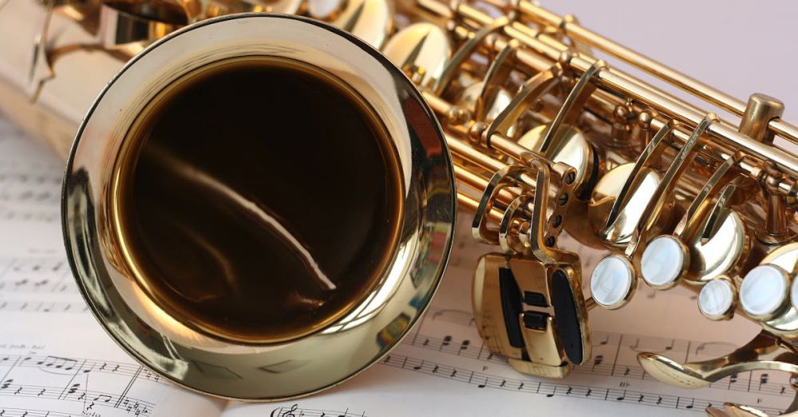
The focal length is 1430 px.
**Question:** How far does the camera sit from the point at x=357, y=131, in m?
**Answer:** Maybe 0.534 meters.

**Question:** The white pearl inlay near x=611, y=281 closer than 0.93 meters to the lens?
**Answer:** Yes

